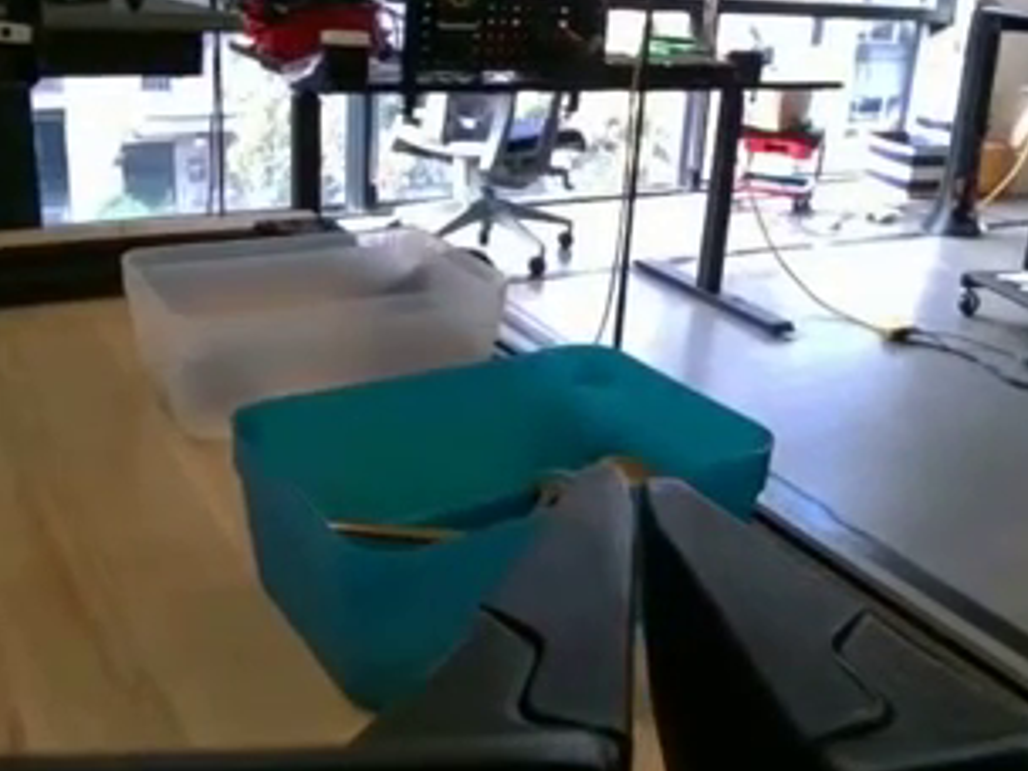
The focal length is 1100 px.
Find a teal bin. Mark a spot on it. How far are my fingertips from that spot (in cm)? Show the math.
Where the fingertips would meet: at (656, 518), depth ≈ 10.9 cm
Teal bin: at (434, 448), depth ≈ 47.7 cm
Forward = object depth - fingertip depth = 47.7 - 10.9 = 36.8 cm
Right of the fingertips ≈ -6.1 cm
Down from the fingertips ≈ 3.2 cm
Straight-line distance = √(forward² + right² + down²) = √(36.8² + (-6.1)² + 3.2²) = 37.4 cm
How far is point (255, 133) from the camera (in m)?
3.313
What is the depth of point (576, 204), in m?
4.021
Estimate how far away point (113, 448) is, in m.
0.529
